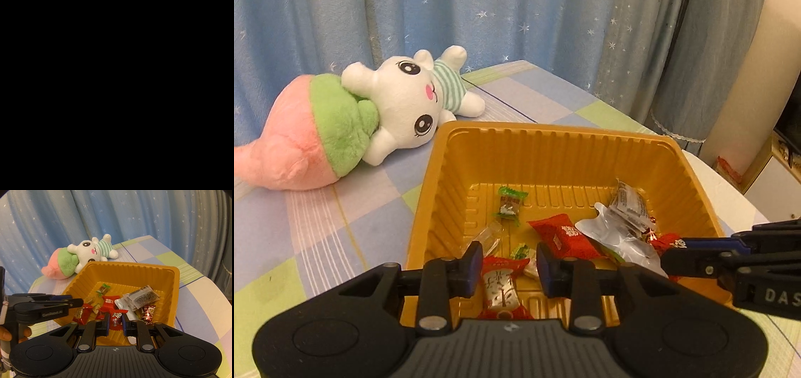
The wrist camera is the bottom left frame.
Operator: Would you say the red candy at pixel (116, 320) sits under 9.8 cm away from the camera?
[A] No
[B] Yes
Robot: A
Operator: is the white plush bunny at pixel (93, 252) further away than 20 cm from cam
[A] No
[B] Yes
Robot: B
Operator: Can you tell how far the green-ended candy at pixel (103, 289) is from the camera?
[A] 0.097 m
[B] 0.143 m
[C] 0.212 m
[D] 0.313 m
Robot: D
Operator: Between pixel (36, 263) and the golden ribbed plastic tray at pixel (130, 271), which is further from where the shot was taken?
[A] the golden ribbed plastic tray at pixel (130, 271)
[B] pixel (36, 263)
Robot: B
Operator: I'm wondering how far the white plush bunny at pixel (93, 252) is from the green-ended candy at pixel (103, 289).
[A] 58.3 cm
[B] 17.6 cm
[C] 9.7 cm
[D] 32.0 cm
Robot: B
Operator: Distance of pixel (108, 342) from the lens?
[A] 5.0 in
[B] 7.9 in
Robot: B
